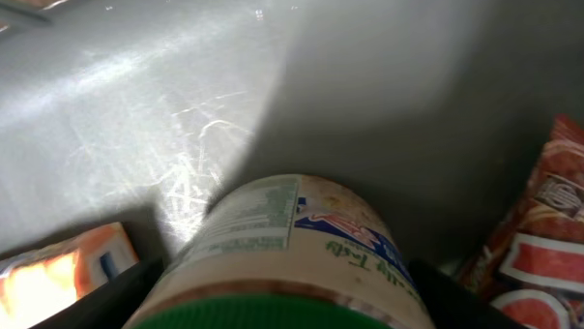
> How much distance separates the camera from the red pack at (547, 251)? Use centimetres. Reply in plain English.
Looks like 8.7 cm.
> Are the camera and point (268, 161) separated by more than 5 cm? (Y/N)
Y
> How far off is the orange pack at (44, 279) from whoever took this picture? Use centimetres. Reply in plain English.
9.7 cm from the camera.
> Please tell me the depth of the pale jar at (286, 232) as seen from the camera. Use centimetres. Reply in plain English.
The pale jar at (286, 232) sits about 7.2 cm away.
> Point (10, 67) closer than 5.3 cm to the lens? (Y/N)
N
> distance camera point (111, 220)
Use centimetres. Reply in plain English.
Roughly 11.8 cm from the viewpoint.
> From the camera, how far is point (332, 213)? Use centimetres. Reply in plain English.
The camera is 8.4 cm from point (332, 213).
